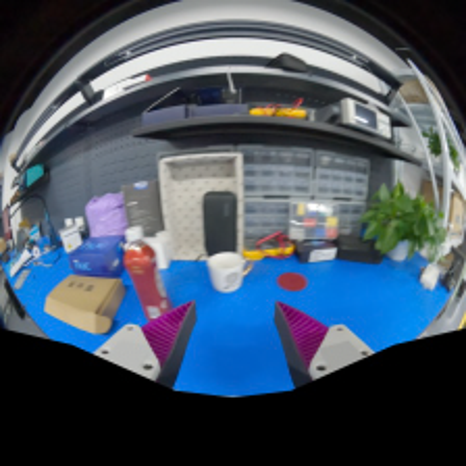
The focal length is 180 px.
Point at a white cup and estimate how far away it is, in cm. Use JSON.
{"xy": [227, 271], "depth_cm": 42.6}
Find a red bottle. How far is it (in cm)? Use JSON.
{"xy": [142, 273], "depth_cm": 29.6}
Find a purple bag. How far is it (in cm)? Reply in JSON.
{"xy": [105, 215], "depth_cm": 57.2}
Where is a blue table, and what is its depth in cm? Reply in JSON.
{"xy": [250, 333], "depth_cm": 33.6}
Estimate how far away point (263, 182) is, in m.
0.620
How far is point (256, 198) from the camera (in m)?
0.642
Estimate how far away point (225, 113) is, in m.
0.489
